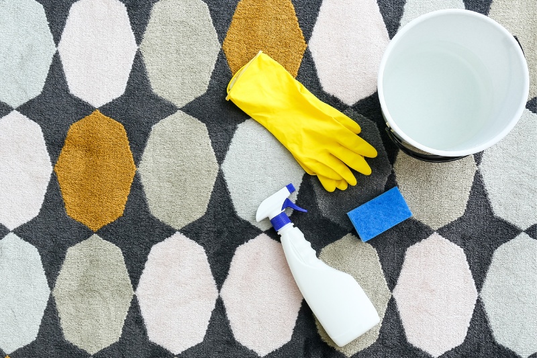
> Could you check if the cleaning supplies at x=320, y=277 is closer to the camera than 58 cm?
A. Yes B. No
B
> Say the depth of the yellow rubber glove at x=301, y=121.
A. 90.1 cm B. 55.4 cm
A
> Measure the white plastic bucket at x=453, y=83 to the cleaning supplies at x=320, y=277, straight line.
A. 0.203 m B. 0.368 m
B
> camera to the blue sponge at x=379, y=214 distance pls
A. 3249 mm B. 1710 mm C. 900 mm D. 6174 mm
C
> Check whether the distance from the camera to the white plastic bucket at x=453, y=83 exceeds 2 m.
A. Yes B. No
B
